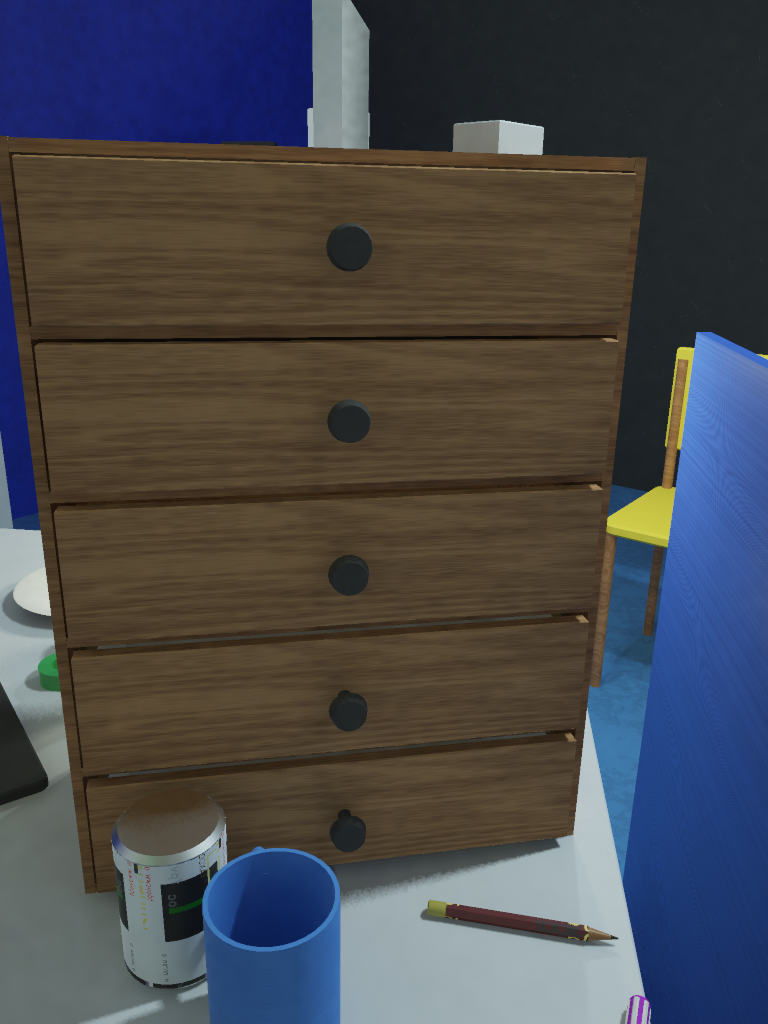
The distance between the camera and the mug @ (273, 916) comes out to 56.1 centimeters.
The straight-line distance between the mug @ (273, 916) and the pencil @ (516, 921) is 18.2 centimeters.
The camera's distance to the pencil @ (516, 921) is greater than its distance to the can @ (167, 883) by 8.2 centimeters.
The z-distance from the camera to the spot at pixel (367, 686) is 62.0 centimeters.
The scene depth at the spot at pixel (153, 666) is 58.3 centimeters.
